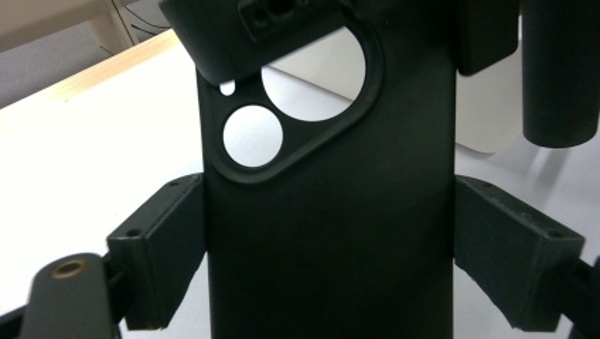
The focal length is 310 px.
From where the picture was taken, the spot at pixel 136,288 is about 3 inches away.
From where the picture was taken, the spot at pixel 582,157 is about 9 inches away.
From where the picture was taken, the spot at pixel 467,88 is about 8 inches away.
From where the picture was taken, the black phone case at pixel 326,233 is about 3 inches away.
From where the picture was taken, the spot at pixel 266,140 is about 11 inches away.
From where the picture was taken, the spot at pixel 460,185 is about 3 inches away.
